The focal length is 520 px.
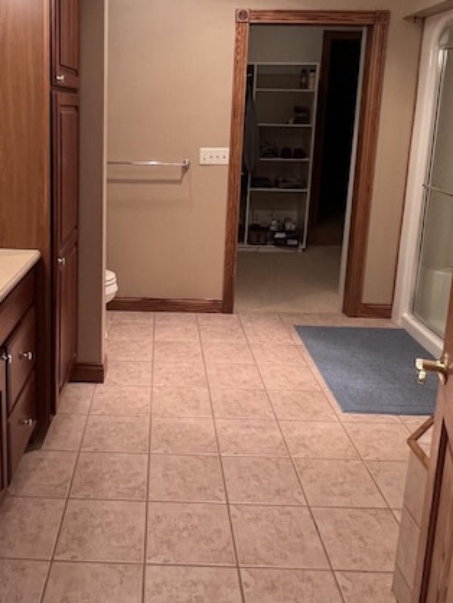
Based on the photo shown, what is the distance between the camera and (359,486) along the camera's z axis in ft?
7.57

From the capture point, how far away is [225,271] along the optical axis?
3.78 metres

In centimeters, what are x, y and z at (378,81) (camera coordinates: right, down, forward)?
(101, -150, 350)

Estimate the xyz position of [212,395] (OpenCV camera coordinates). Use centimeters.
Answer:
(-9, 46, 284)

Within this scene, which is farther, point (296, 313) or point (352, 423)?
point (296, 313)

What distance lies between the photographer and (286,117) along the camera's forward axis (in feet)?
18.5

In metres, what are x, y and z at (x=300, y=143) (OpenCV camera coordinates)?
(0.81, -1.79, 5.77)

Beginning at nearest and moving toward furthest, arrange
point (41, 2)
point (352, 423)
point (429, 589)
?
point (429, 589) → point (41, 2) → point (352, 423)

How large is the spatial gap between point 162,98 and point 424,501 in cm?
278

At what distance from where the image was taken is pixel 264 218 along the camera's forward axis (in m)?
5.95

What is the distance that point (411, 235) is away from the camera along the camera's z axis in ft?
12.4

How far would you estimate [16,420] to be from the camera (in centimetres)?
187

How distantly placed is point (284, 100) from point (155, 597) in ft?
16.5

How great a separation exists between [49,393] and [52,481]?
34 cm

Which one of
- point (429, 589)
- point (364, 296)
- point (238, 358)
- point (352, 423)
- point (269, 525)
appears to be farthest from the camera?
point (364, 296)

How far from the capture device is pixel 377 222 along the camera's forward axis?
12.5ft

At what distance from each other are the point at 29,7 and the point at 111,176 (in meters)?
1.79

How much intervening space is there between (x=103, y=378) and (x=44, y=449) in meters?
0.62

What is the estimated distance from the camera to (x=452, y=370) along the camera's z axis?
1.22 metres

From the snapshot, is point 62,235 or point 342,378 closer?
point 62,235

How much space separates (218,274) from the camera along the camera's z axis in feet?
12.4

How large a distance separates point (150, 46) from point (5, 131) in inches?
69.8

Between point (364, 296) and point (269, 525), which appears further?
point (364, 296)
